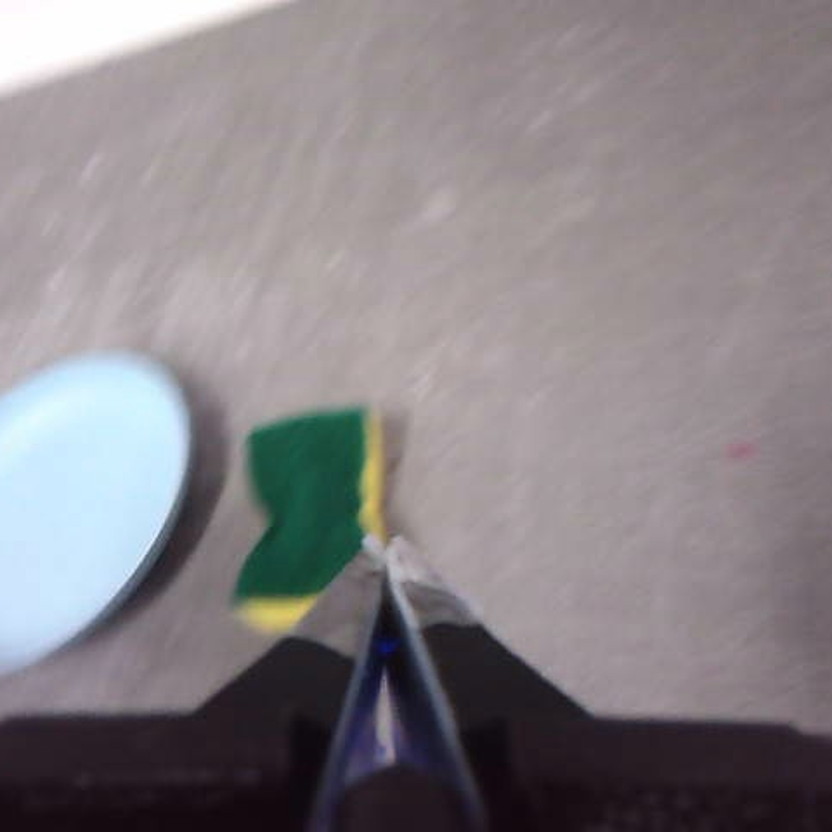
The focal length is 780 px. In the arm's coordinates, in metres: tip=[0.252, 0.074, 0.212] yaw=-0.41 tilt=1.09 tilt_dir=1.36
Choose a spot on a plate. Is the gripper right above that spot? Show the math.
Plate: at (40, 508)
Going straight down, the gripper lands at: (573, 821)
Gap right in the image ~ -0.288 m
Gap up in the image ~ 0.183 m
Image right, in the arm's axes = (cos(yaw), sin(yaw)) = (cos(-0.41), sin(-0.41)) = (0.917, -0.399)
Image up, in the arm's axes = (-sin(yaw), cos(yaw)) = (0.399, 0.917)
Move = gap right * image right + gap up * image up = -0.288 * (0.917, -0.399) + 0.183 * (0.399, 0.917) = (-0.191, 0.283) m
Goal = tip + move = (0.252, 0.074) + (-0.191, 0.283) = (0.061, 0.357) m
Length of the move = sqrt((-0.191)**2 + 0.283**2) = 0.341 m
Lined up (within 0.02 m)? 0.341 >= 0.02, so no
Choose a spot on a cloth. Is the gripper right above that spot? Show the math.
Cloth: at (312, 512)
Going straight down, the gripper lands at: (573, 821)
Gap right in the image ~ -0.095 m
Gap up in the image ~ 0.126 m
Image right, in the arm's axes = (cos(yaw), sin(yaw)) = (cos(-0.41), sin(-0.41)) = (0.917, -0.399)
Image up, in the arm's axes = (-sin(yaw), cos(yaw)) = (0.399, 0.917)
Move = gap right * image right + gap up * image up = -0.095 * (0.917, -0.399) + 0.126 * (0.399, 0.917) = (-0.037, 0.153) m
Goal = tip + move = (0.252, 0.074) + (-0.037, 0.153) = (0.215, 0.227) m
Length of the move = sqrt((-0.037)**2 + 0.153**2) = 0.157 m
Lined up (within 0.02 m)? 0.157 >= 0.02, so no
